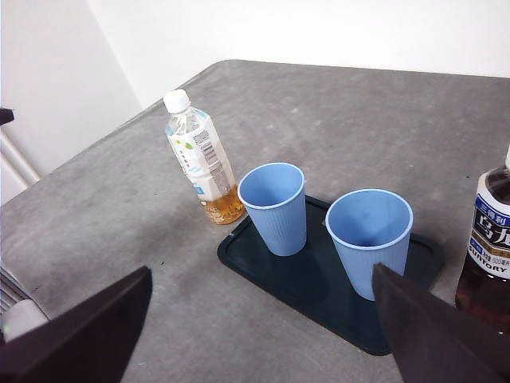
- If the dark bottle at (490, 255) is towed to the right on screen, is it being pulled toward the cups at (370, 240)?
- No.
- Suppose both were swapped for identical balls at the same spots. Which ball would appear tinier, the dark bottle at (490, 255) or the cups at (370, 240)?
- The cups.
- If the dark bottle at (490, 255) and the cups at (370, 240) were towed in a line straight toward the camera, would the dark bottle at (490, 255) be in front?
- Yes.
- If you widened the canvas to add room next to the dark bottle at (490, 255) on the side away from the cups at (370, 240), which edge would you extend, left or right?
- Right.
